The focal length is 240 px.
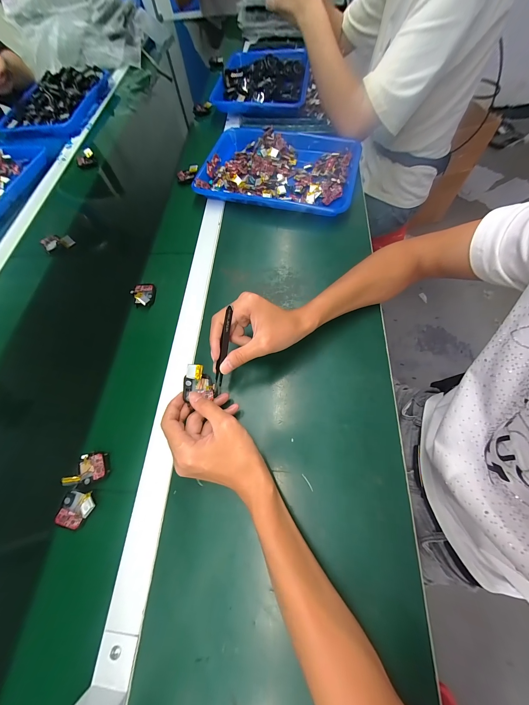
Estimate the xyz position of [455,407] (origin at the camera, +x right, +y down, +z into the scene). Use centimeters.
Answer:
(26.3, 7.6, 33.3)

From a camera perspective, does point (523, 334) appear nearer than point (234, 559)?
Yes

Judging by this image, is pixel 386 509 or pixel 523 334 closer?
pixel 523 334

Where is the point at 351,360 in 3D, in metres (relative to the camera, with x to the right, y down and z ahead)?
(0.133, 0.012, 0.372)

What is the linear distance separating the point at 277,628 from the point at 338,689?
3.32 inches

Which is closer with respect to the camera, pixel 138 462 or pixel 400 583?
pixel 400 583

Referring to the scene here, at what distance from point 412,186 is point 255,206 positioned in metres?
0.530

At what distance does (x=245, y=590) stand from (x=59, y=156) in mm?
1012

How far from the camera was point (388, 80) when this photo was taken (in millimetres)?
471

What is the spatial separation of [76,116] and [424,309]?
1.469 m

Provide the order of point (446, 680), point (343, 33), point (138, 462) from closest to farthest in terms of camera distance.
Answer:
point (138, 462)
point (343, 33)
point (446, 680)

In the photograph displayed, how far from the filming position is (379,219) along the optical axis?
759 millimetres

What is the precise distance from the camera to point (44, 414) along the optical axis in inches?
38.17

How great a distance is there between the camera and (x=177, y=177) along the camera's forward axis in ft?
1.852

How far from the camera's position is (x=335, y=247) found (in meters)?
0.472

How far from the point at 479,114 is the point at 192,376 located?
1.577m

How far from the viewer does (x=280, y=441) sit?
0.327m

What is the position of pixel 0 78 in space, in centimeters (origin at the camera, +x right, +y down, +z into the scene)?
(-66.8, -69.4, 61.3)

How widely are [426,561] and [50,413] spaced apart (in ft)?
4.230

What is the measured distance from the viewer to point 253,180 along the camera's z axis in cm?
52.6

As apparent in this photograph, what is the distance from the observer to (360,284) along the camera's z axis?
1.151 ft

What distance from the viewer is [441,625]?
835 millimetres

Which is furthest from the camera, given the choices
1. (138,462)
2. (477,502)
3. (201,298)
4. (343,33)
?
(343,33)
